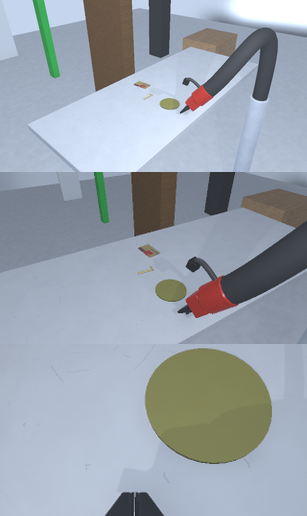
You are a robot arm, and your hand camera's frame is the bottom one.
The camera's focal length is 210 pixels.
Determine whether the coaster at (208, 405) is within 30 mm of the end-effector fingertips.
no

